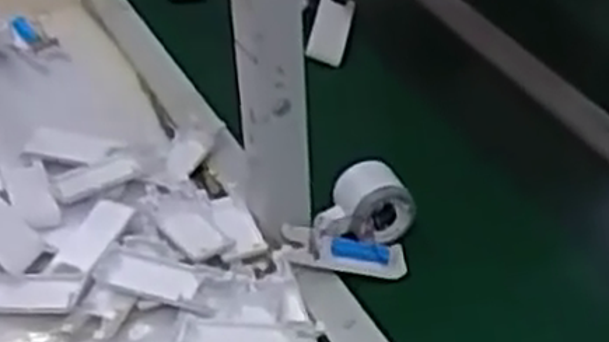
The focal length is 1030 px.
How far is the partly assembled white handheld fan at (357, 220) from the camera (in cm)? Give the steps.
Edge pixels: (283, 230), (410, 230)
Real span ≈ 10.7 cm
Apparent span = 410 − 283 = 127 px
Distance from the camera = focal length × real span / apparent span = 1030 × 10.7 / 127 = 86.8 cm
